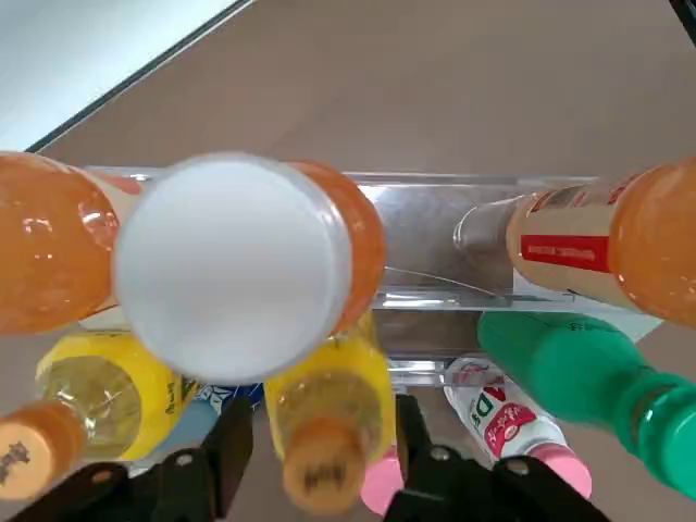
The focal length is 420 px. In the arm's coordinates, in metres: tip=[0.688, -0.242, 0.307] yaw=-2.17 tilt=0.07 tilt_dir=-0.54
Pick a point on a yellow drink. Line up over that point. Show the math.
Yellow drink: at (325, 409)
Spot straight below the gripper: (326, 410)
Gap right in the picture ≈ 0.000 m
Gap up in the picture ≈ 0.005 m
Picture right, in the arm's axes = (cos(yaw), sin(yaw)) = (cos(-2.17), sin(-2.17)) = (-0.564, -0.826)
Picture up, in the arm's axes = (-sin(yaw), cos(yaw)) = (0.826, -0.564)
Move = gap right * picture right + gap up * picture up = 0.000 * (-0.564, -0.826) + 0.005 * (0.826, -0.564) = (0.004, -0.003) m
Target = tip + move = (0.688, -0.242) + (0.004, -0.003) = (0.692, -0.245) m
Length of the move = sqrt(0.004^2 + (-0.003)^2) = 0.005 m
Already lined up (within 0.02 m)? 0.005 < 0.02, so yes
